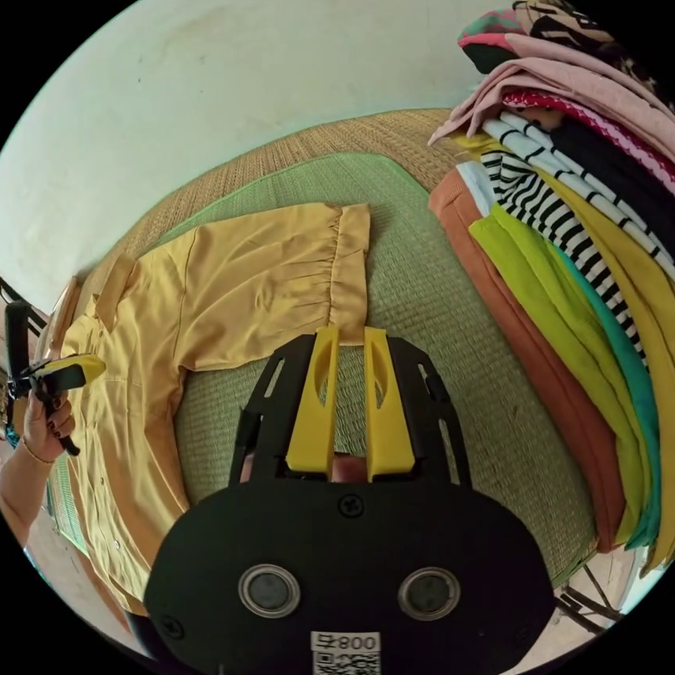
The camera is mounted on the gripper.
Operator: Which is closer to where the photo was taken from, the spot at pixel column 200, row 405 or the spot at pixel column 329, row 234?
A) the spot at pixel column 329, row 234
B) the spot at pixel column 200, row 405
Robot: B)
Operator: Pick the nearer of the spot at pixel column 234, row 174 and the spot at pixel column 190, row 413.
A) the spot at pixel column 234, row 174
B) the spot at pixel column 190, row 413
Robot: B)
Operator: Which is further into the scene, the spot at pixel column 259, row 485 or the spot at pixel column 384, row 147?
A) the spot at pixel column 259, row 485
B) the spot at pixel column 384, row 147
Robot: B)
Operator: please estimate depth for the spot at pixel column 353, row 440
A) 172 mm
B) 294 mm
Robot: A)
